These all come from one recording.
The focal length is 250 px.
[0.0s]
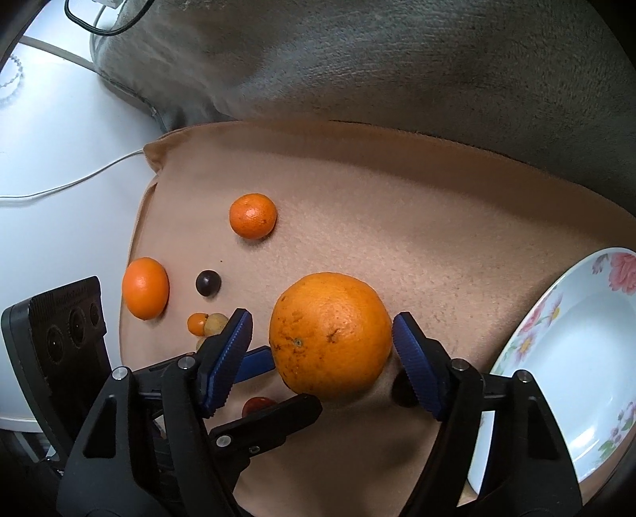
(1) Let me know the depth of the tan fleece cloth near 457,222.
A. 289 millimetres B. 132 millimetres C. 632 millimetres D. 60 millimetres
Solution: B
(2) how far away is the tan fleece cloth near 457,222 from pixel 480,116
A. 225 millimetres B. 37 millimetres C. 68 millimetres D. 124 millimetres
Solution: C
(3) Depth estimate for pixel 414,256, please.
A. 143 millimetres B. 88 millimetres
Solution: A
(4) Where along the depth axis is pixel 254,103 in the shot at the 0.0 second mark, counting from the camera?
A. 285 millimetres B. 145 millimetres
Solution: B
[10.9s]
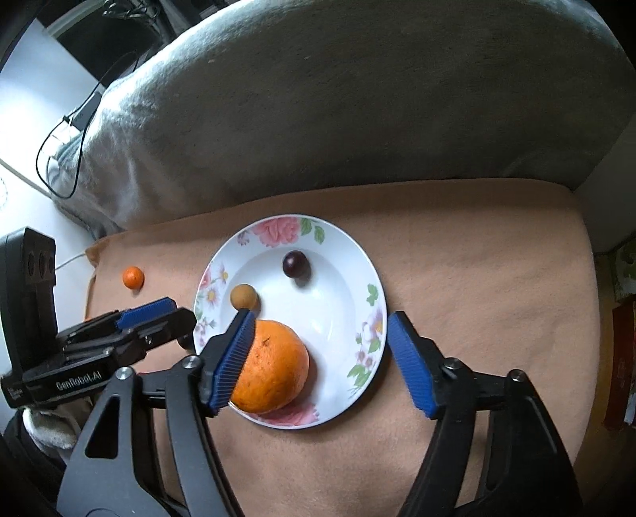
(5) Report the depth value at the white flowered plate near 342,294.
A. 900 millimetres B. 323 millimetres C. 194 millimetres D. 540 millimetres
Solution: C
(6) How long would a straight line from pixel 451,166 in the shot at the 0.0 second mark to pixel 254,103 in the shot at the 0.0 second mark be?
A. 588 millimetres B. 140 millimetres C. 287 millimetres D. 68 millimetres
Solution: B
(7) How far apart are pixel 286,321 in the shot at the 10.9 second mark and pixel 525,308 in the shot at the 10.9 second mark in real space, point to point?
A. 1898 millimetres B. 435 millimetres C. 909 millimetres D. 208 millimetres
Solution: D
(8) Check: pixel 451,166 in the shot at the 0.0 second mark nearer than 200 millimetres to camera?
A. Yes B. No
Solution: A
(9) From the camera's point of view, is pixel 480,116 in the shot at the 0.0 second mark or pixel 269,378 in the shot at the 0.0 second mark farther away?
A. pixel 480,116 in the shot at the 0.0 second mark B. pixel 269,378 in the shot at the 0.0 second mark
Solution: B
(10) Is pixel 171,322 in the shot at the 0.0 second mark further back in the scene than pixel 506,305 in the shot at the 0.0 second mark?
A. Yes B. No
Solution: A
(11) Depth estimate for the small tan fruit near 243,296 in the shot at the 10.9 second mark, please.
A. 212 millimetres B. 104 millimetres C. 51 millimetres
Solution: A
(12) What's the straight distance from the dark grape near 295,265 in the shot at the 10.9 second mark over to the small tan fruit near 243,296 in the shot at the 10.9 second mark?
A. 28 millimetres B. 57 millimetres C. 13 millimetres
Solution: B
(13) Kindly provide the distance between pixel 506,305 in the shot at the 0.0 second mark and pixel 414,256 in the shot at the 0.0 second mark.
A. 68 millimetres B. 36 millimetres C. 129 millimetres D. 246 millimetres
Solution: A
